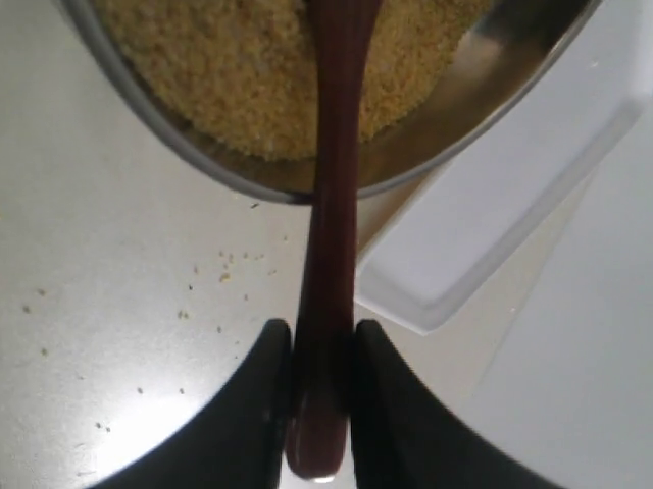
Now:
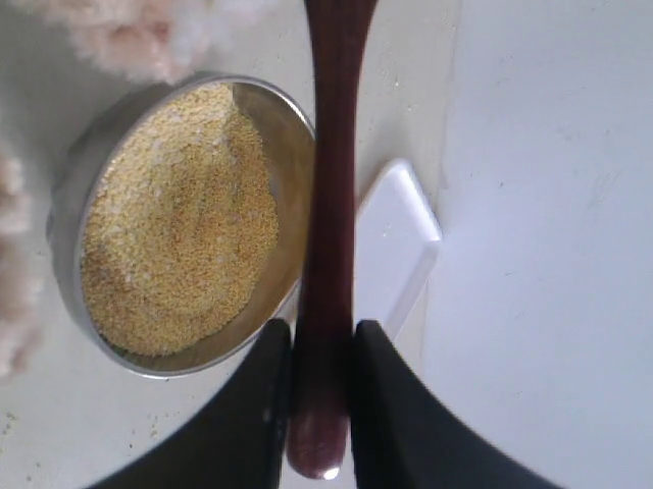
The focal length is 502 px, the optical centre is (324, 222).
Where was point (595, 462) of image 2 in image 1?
out of view
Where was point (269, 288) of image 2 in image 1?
[476, 79]
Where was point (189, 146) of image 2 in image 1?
out of view
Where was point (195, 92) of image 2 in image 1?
out of view
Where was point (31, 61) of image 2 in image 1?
out of view
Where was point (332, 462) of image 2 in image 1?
moved
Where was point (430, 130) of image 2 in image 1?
out of view
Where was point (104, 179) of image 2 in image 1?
out of view
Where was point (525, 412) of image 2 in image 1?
out of view
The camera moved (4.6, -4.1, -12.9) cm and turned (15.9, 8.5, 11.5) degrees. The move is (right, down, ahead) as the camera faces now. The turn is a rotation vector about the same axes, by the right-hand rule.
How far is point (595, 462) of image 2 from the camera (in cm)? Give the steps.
Match in image 1: out of view, so can't triangulate
Depth ≈ 54.4 cm
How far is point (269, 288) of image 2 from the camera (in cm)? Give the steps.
Match in image 1: (476, 79)
Lens distortion: small
Corrected for the turn = (476, 79) rotated by (-15.9, -8.5, -11.5) degrees = (377, 205)
Parallax in x = 377 − 269 = 108 px
Pixels from centre = 377 − 324 = 53 px
Depth = (focal length × move right − pixels from centre × move ahead) ÷ parallax = (502 × 4.6 − 53 × (-12.9)) ÷ 108 = (2309.2 − (-683.7)) ÷ 108 = 2992.9 ÷ 108 = 27.7 cm
